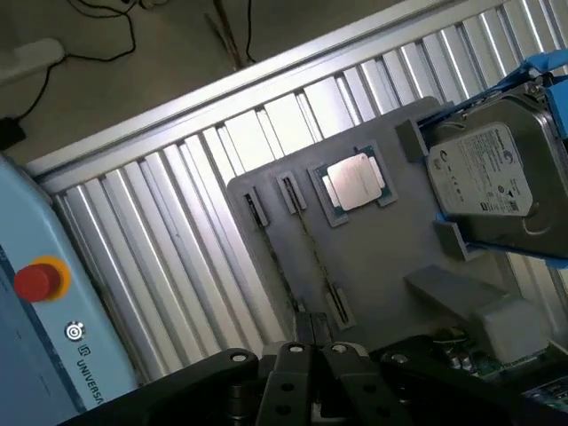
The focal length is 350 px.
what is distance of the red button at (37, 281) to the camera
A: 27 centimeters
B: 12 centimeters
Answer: A
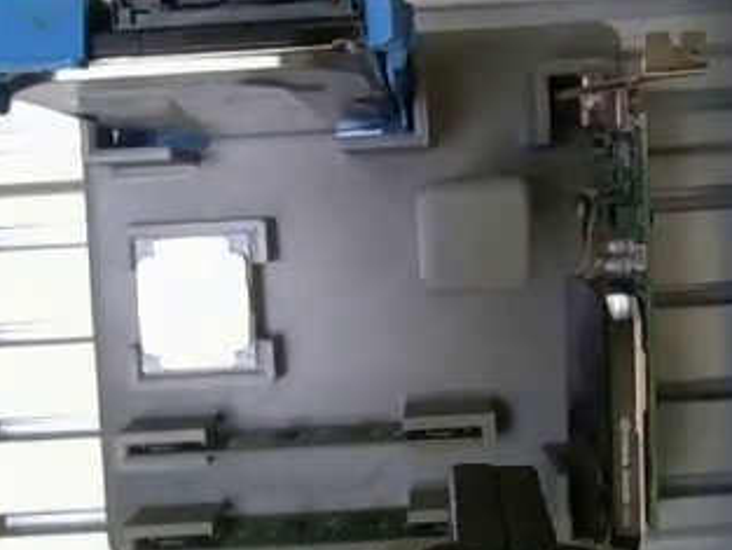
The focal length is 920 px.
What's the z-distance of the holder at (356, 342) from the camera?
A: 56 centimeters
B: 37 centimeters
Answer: B
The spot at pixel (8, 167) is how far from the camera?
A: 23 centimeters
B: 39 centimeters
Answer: B
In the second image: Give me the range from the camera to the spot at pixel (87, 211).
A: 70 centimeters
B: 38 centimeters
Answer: B
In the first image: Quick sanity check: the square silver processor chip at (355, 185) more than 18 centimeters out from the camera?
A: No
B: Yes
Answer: B
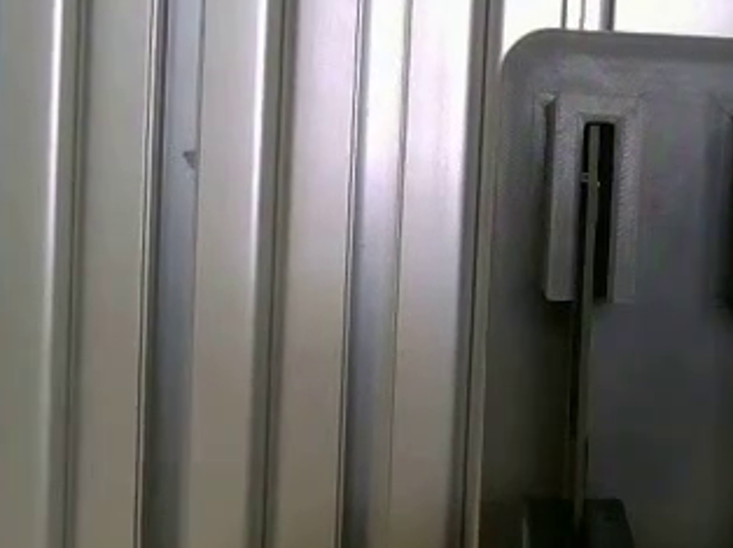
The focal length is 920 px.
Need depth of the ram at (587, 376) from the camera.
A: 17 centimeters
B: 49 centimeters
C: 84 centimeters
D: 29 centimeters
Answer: A
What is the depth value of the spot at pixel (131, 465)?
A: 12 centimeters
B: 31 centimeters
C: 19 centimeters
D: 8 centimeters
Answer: C
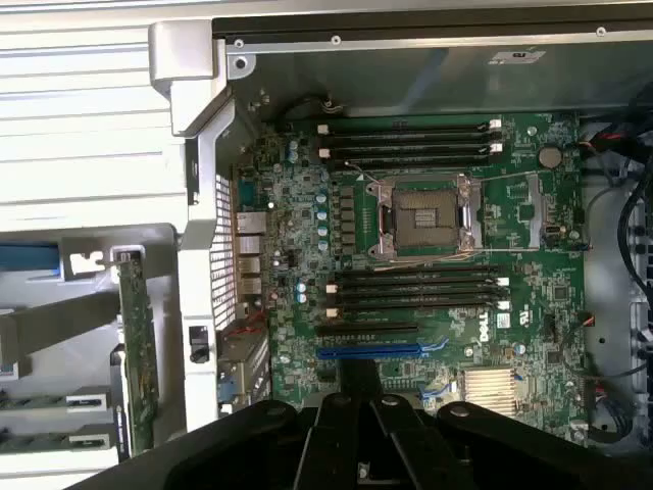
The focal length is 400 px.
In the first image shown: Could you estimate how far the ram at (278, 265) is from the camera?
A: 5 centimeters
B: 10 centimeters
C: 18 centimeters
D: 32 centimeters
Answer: D
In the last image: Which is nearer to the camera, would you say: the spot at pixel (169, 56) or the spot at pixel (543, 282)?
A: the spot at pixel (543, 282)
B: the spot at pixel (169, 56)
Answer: B
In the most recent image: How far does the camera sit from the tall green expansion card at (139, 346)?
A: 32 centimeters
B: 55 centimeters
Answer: A
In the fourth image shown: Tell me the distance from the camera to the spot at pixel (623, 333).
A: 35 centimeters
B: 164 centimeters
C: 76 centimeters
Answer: A
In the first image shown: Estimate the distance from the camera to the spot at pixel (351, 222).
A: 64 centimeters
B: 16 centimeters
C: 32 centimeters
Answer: C
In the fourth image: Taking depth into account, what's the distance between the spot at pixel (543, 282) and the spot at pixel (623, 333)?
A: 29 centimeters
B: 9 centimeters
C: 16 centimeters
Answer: B
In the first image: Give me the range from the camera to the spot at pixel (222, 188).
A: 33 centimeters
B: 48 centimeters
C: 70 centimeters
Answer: A
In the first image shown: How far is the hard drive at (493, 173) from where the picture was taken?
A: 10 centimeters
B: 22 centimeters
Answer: B
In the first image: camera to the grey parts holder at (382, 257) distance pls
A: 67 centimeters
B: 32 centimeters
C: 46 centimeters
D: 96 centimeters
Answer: B
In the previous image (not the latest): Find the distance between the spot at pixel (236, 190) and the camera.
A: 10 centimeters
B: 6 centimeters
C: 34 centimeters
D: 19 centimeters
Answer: D
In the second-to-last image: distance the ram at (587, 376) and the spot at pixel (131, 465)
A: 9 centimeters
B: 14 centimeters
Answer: A
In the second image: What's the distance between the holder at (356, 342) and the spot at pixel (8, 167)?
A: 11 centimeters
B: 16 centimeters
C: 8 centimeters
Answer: B
